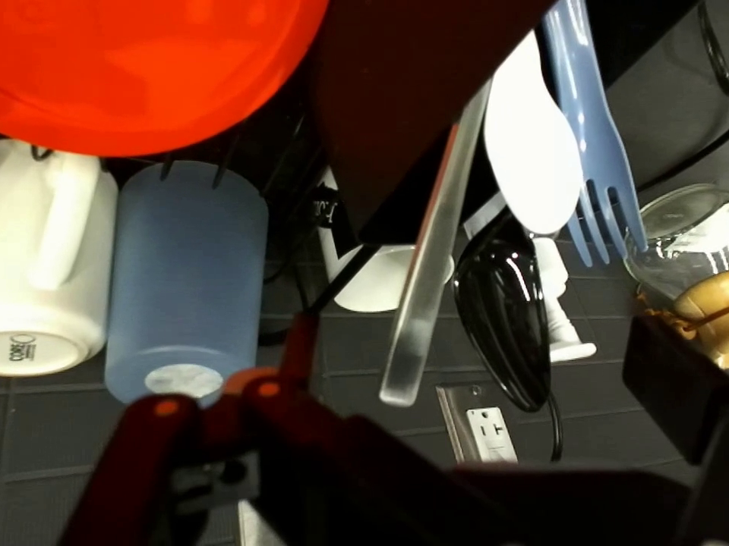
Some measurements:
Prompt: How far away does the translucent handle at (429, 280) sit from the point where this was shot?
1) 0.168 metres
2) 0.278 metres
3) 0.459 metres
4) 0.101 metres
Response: 1)

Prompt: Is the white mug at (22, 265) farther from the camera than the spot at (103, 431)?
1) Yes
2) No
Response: 2)

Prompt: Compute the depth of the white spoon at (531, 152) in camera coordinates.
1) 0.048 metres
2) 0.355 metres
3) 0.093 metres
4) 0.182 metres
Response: 4)

